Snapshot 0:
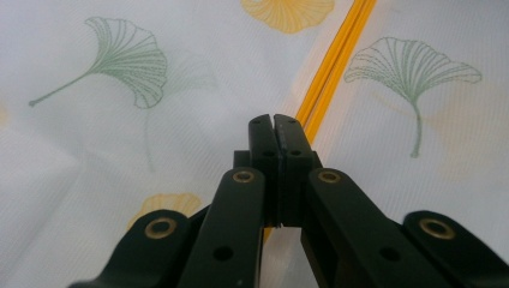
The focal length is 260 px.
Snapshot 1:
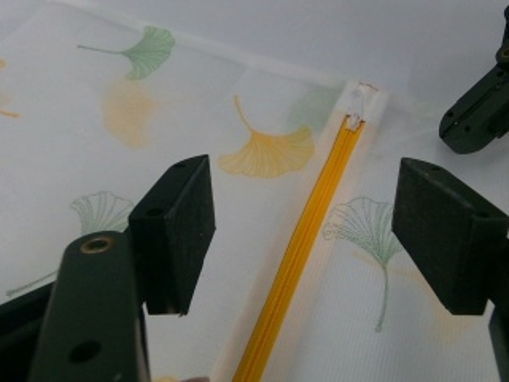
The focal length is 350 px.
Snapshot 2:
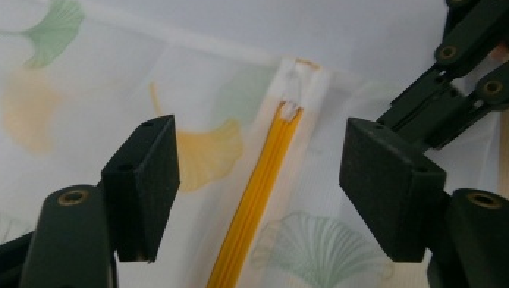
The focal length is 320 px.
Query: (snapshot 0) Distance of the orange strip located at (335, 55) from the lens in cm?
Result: 13.5cm
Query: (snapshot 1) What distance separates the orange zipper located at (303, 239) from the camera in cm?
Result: 16.5cm
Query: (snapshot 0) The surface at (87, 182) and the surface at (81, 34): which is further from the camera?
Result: The surface at (81, 34)
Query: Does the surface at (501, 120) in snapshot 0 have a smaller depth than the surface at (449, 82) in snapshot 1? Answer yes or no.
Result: Yes
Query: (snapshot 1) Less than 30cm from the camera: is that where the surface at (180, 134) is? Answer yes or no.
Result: Yes
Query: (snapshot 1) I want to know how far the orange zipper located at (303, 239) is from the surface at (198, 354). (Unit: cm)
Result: 6.7cm
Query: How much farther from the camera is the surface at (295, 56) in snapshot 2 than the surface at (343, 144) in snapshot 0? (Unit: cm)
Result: 5.9cm
